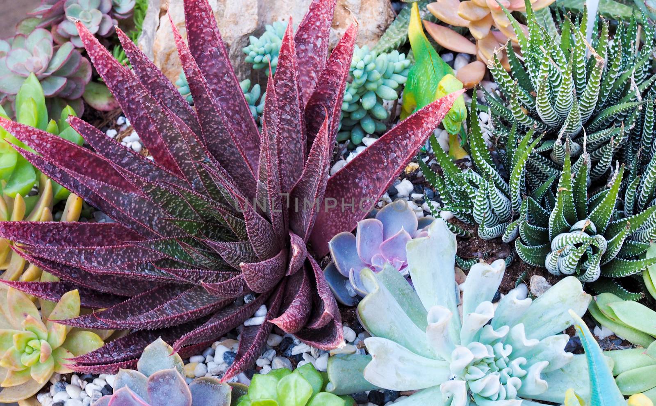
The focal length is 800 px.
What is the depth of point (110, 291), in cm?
40.9
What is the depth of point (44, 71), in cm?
51.4
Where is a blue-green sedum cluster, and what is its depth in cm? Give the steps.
Pixel: (371, 92)
Opposite edges: (351, 144), (393, 51)
Span in pixels = sqrt((393 - 351)**2 + (144 - 51)**2) = 102 px
Physical span ~ 6.1 cm
Distance from the camera = focal length * physical span / span in pixels = 800 * 6.1 / 102 = 47.8 cm
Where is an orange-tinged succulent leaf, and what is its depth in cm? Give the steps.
Pixel: (449, 39)
Opposite edges: (424, 24), (475, 52)
Span in pixels = sqrt((475 - 424)**2 + (52 - 24)**2) = 58 px
Physical span ~ 3.8 cm
Distance from the camera = focal length * physical span / span in pixels = 800 * 3.8 / 58 = 52.4 cm
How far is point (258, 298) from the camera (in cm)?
41.0
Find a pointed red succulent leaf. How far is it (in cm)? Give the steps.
Pixel: (216, 122)
Opposite edges: (171, 21), (249, 190)
Span in pixels = sqrt((249 - 171)**2 + (190 - 21)**2) = 186 px
Physical span ~ 9.6 cm
Distance from the camera = focal length * physical span / span in pixels = 800 * 9.6 / 186 = 41.3 cm
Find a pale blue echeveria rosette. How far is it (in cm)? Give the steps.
Pixel: (372, 248)
Opposite edges: (330, 286), (414, 212)
Span in pixels = sqrt((414 - 330)**2 + (286 - 212)**2) = 112 px
Physical span ~ 5.7 cm
Distance from the camera = focal length * physical span / span in pixels = 800 * 5.7 / 112 = 40.7 cm
